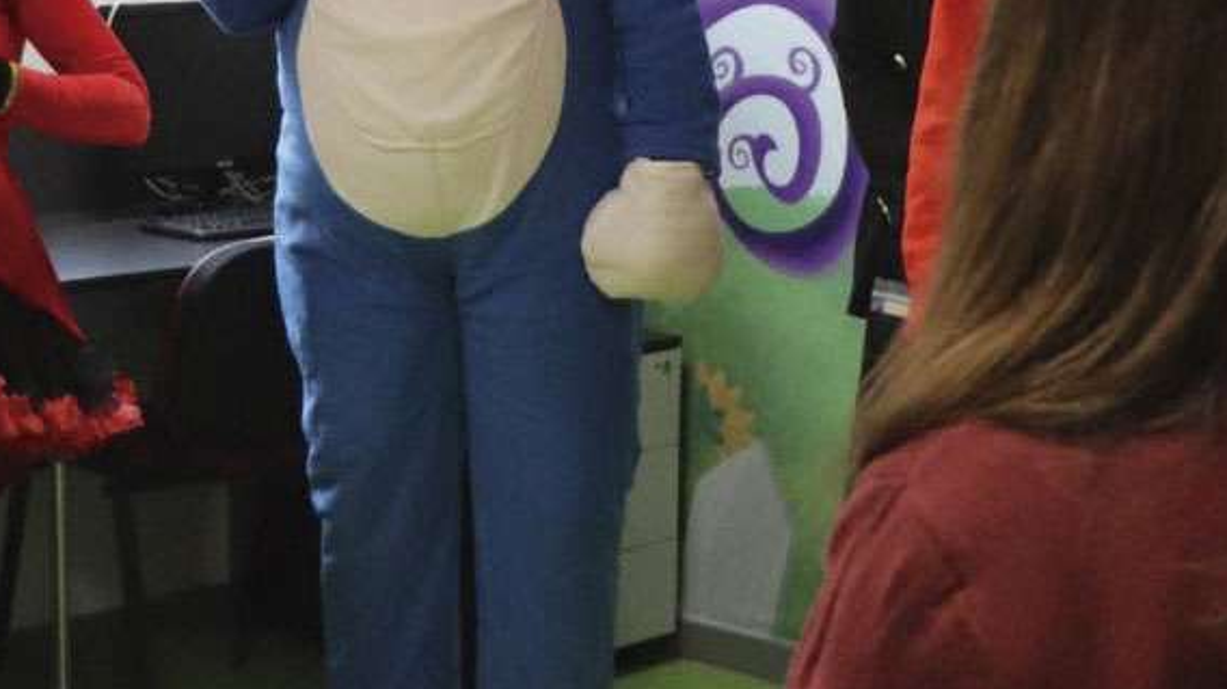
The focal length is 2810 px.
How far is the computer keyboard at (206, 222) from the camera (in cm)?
424.2
